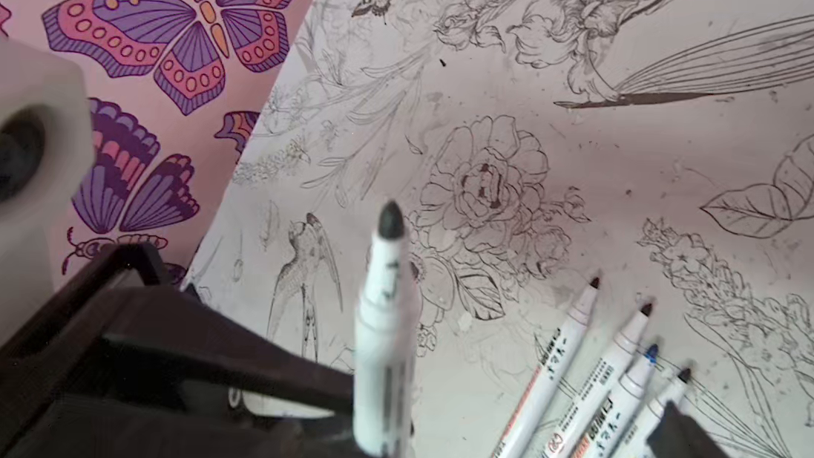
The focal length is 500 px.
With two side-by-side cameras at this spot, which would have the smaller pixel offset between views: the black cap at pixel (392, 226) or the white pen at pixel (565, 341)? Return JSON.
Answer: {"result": "the white pen"}
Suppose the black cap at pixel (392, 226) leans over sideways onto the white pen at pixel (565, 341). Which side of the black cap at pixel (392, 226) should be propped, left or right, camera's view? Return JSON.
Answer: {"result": "right"}
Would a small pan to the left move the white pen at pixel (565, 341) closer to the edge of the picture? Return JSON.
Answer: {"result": "yes"}
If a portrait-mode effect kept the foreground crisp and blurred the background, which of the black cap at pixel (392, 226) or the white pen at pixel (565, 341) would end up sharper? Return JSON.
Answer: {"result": "the black cap"}
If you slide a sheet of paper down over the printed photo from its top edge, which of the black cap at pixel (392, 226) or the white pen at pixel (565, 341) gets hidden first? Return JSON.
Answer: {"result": "the black cap"}
